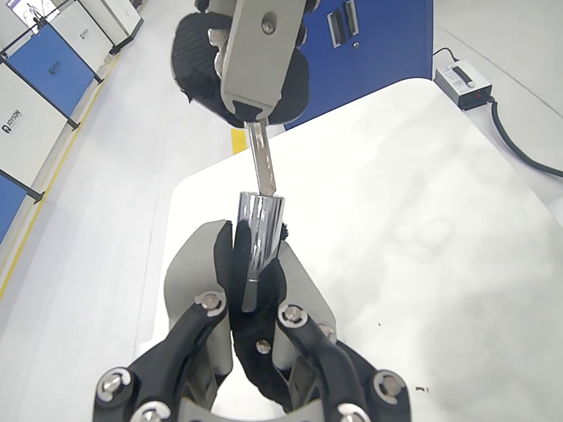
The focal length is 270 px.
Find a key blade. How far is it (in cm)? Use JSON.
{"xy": [264, 163], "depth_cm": 11.0}
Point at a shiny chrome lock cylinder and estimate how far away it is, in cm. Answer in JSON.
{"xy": [259, 227], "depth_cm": 10.8}
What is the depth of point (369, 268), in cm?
36.4
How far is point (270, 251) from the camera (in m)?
0.110
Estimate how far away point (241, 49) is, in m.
0.088
